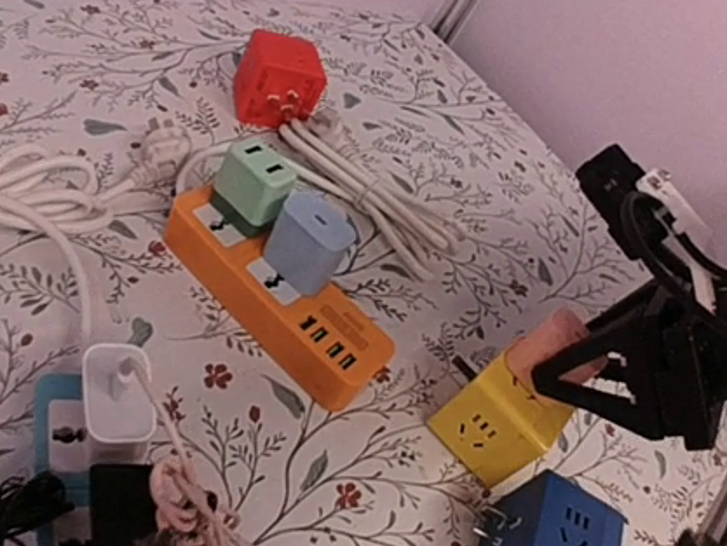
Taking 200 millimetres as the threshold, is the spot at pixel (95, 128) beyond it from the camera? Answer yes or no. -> yes
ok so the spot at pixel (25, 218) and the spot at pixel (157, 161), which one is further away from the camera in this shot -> The spot at pixel (157, 161) is further.
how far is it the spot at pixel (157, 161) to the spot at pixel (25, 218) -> 106 millimetres
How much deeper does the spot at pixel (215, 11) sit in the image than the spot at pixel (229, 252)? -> 242 millimetres behind.
